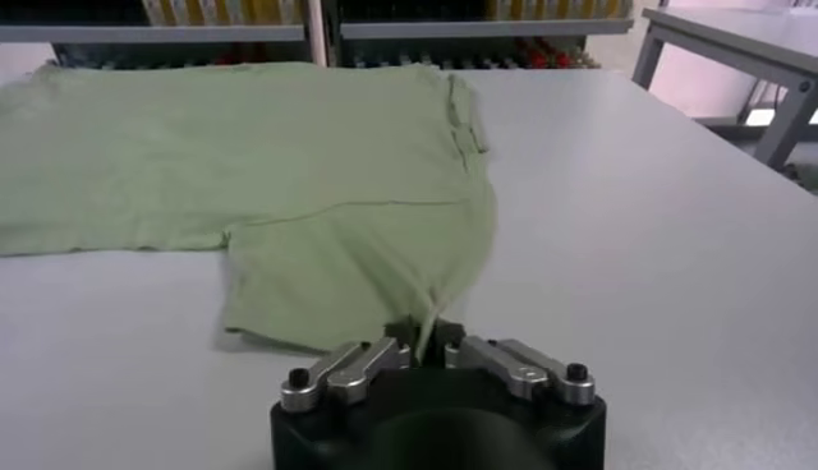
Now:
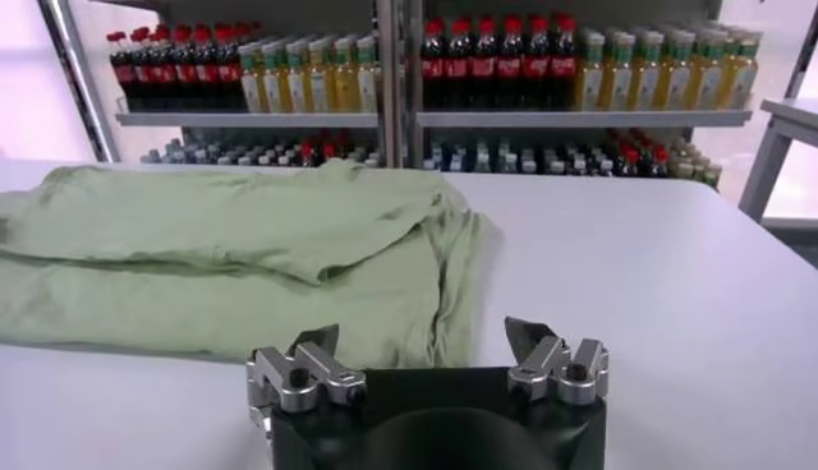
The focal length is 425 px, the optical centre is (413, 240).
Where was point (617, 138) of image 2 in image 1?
[525, 48]
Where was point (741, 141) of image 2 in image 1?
[626, 47]
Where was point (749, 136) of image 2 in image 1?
[632, 42]
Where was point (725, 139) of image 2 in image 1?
[613, 47]
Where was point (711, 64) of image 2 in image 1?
out of view
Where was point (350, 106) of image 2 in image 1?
[268, 18]
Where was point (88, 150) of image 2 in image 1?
out of view
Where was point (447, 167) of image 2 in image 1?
hidden
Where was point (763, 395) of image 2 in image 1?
[672, 187]
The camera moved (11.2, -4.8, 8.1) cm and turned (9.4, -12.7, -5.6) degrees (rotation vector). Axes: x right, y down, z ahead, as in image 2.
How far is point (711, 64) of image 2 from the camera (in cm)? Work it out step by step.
In image 1: out of view, so can't triangulate
Estimated depth ≈ 106.8 cm
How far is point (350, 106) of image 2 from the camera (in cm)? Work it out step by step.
In image 1: (268, 18)
Lens distortion: small
Corrected for the turn = (268, 18) rotated by (-9.4, 12.7, 5.6) degrees = (390, 100)
Shift in x = 390 - 350 = 40 px
Pixels from centre = 390 - 413 = -23 px
Depth = (focal length · move right - pixels from centre · move ahead) / shift = (425 · 11.2 - (-23) · 8.1) / 40 = (4760 - (-186.3)) / 40 = 4946.3 / 40 = 123.7 cm
